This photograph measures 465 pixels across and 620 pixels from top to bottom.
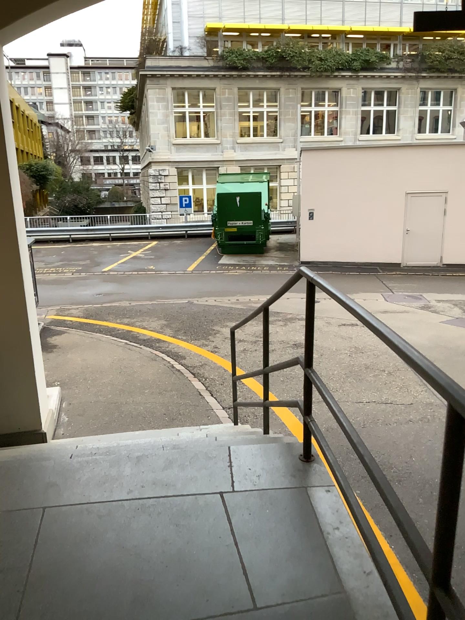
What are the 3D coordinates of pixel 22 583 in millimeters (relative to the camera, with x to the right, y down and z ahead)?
(-723, 968, 1774)

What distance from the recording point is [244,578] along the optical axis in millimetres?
1771

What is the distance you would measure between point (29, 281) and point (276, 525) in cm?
306

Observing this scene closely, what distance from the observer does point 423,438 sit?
181 inches

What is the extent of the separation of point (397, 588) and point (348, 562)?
36cm

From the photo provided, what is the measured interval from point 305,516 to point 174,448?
32.6 inches

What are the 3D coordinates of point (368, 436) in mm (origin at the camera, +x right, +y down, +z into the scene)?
(1214, 1180, 4570)

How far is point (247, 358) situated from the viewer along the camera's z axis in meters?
4.85

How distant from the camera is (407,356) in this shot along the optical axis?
116cm

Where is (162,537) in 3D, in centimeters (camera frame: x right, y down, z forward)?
(-27, 91, 199)

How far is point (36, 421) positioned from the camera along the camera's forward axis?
4.32 m

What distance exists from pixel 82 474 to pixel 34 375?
6.88 ft

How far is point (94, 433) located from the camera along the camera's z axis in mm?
4137

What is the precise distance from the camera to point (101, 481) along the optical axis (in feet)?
7.74

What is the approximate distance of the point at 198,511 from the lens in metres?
2.15

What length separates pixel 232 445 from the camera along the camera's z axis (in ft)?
8.88

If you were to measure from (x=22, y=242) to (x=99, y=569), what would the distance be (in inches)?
116
